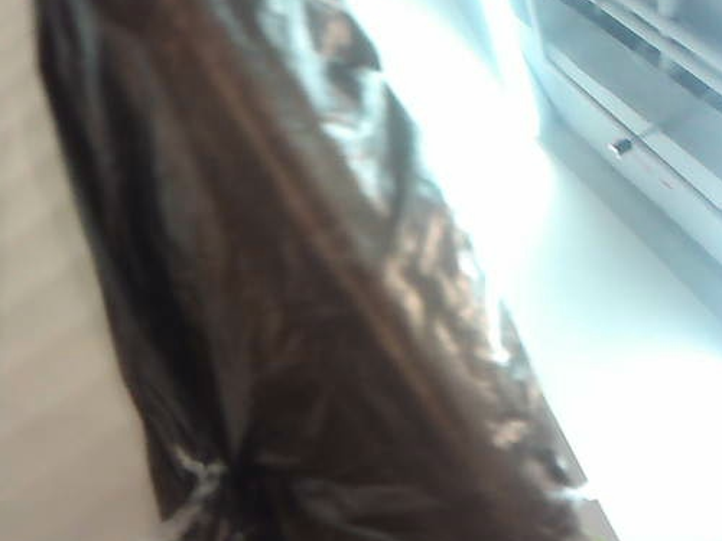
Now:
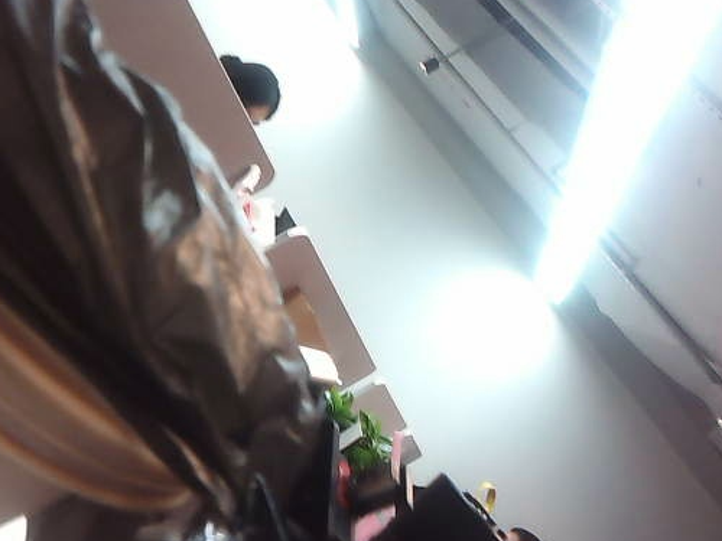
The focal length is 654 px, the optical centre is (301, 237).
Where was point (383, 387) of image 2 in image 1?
[596, 503]
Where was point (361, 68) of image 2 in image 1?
[545, 157]
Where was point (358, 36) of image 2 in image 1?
[539, 127]
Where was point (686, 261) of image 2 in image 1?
out of view
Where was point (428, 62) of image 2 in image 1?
[619, 144]
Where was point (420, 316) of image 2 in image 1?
[631, 422]
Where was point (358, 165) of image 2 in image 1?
[545, 255]
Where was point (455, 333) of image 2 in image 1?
[676, 444]
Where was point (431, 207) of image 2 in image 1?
[634, 298]
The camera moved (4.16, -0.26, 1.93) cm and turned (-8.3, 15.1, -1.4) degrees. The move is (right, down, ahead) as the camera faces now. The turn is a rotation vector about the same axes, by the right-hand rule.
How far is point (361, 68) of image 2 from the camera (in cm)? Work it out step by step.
In image 1: (545, 157)
Lens distortion: small
With the camera's turn undone = (545, 157) rotated by (8.3, -15.1, 1.4) degrees = (369, 70)
Shift in x = 369 - 361 = 8 px, too small to triangulate
Estimated depth: about 609.2 cm
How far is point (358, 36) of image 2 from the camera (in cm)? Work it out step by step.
In image 1: (539, 127)
Lens distortion: small
With the camera's turn undone = (539, 127) rotated by (8.3, -15.1, 1.4) degrees = (365, 39)
Shift in x = 365 - 358 = 7 px, too small to triangulate
Estimated depth: about 620.0 cm
